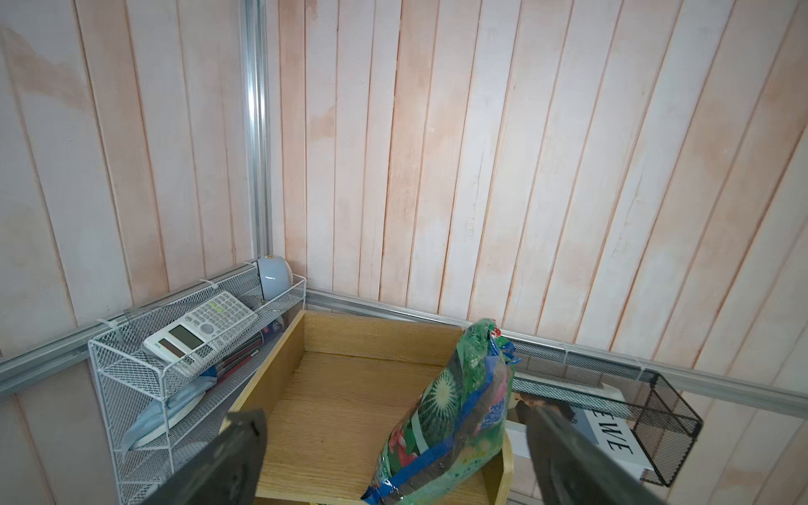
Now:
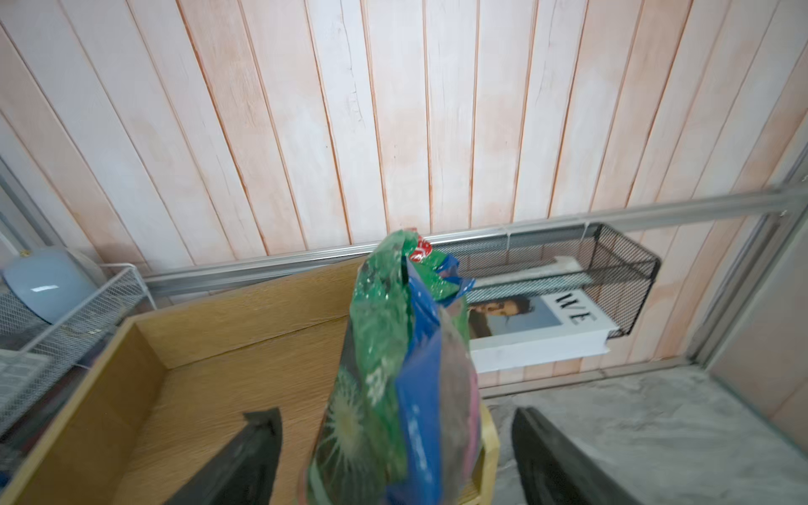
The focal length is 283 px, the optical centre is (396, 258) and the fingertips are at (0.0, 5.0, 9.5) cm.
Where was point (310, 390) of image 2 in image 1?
[389, 400]
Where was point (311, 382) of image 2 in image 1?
[391, 395]
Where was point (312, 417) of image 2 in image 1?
[388, 416]
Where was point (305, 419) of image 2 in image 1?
[384, 416]
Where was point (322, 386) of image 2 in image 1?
[398, 400]
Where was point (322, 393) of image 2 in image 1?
[396, 404]
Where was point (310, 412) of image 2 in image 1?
[387, 413]
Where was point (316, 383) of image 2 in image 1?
[394, 397]
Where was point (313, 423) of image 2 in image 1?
[388, 421]
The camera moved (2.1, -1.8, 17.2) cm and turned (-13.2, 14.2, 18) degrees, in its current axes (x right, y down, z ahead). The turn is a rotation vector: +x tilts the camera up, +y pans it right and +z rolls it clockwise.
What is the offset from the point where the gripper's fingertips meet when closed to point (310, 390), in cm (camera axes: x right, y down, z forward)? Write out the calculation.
In image 1: (389, 400)
Lens distortion: small
With the camera's turn undone = (389, 400) rotated by (13.2, -14.2, -18) degrees = (354, 334)
Parallax in y = 334 - 390 = -56 px
Pixels from centre = 334 - 258 = 76 px
Depth = (focal length × move down - pixels from centre × move ahead) / parallax = (283 × (-1.8) - 76 × 17.2) / (-56) = (-509.4 - 1307.2) / (-56) = -1816.6 / (-56) = 32.4 cm
Right of the camera ≈ -9.9 cm
Down from the camera ≈ 14.2 cm
From the fingertips = (right, down, depth) - fingertips = (-9.9, 14.2, 32.4) - (0.0, 5.0, 9.5) = (-9.9, 9.2, 22.9) cm
If I closed now, would that point be between the fingertips? no
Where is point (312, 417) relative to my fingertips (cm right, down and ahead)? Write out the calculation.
In image 1: (388, 416)
Lens distortion: small
With the camera's turn undone = (388, 416) rotated by (13.2, -14.2, -18) degrees = (358, 347)
Parallax in y = 347 - 417 = -70 px
Pixels from centre = 347 - 258 = 89 px
Depth = (focal length × move down - pixels from centre × move ahead) / parallax = (283 × (-1.8) - 89 × 17.2) / (-70) = (-509.4 - 1530.8) / (-70) = -2040.2 / (-70) = 29.1 cm
Right of the camera ≈ -8.7 cm
Down from the camera ≈ 15.3 cm
From the fingertips = (right, down, depth) - fingertips = (-8.7, 15.3, 29.1) - (0.0, 5.0, 9.5) = (-8.7, 10.3, 19.6) cm
If I closed now, would that point be between the fingertips? no
